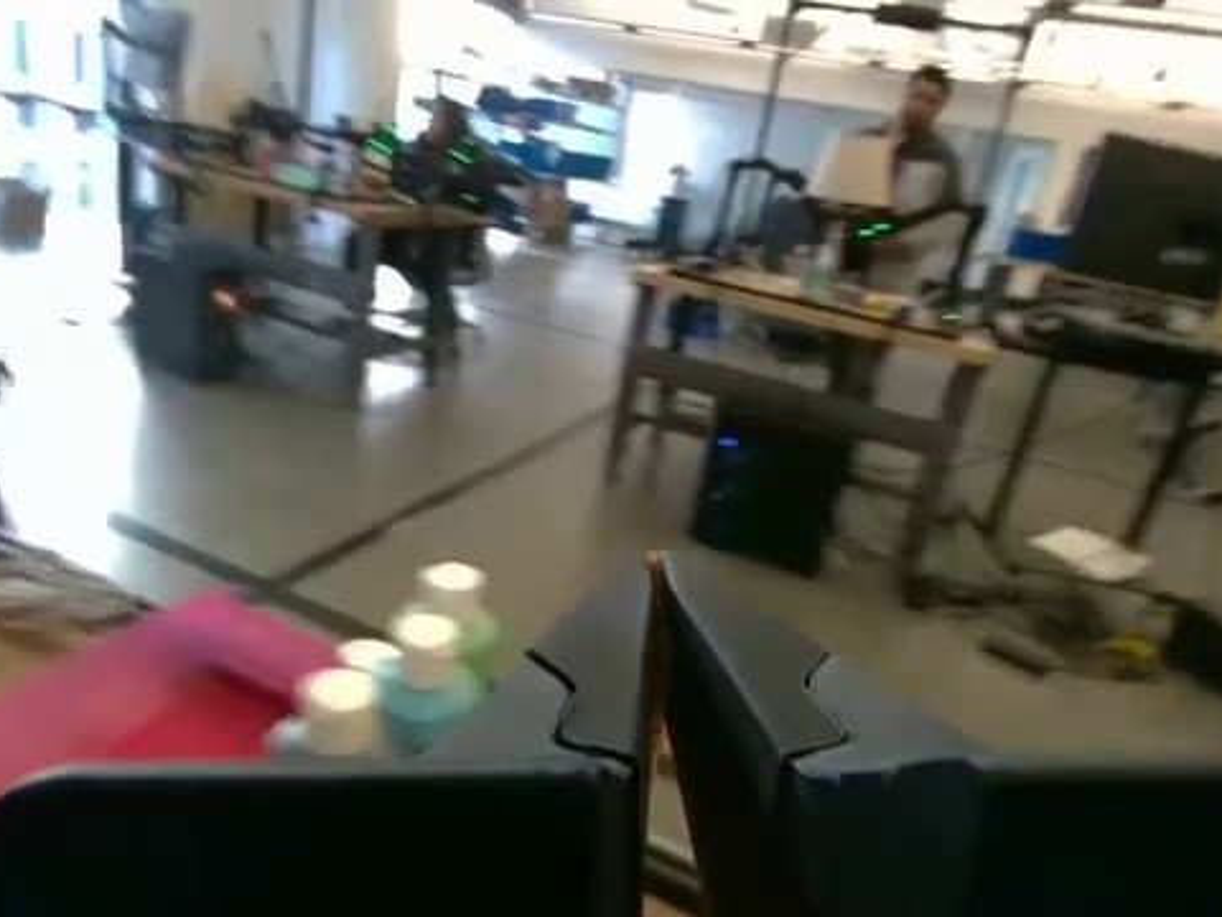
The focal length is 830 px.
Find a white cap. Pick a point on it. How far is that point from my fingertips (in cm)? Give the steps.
Where the fingertips would meet: pixel (671, 592), depth ≈ 10.9 cm
White cap: pixel (337, 689), depth ≈ 31.6 cm
Ahead = object depth − fingertip depth = 31.6 − 10.9 = 20.7 cm
Right of the fingertips ≈ -10.8 cm
Down from the fingertips ≈ 7.2 cm
Total distance = √(ahead² + right² + down²) = √(20.7² + (-10.8)² + 7.2²) = 24.4 cm
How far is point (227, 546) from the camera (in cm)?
236.5
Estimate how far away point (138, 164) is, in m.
3.926
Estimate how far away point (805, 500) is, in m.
2.717
